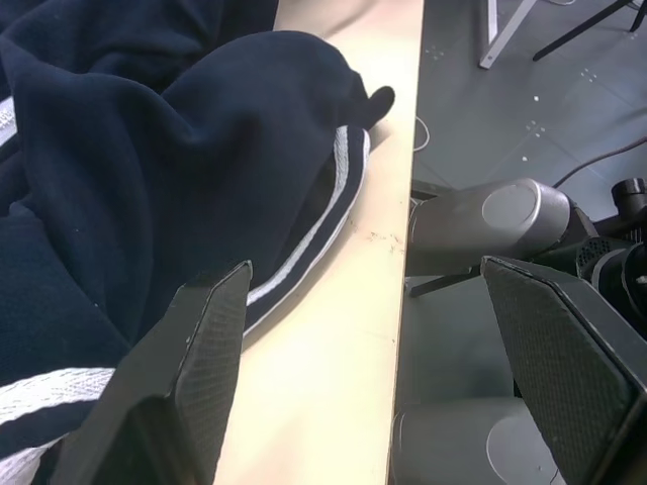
The range from the camera to the surface at (343, 164) is 8.2 inches.
The camera is separated from the surface at (543, 401) by 3.0 inches.
Between the surface at (174, 321) and the surface at (84, 223), the one more in the foreground is the surface at (174, 321).
The distance between the lens and the surface at (110, 96) is 5.3 inches.
The camera is separated from the surface at (55, 366) by 4.3 inches.
The surface at (188, 134) lies at roughly 5.9 inches from the camera.
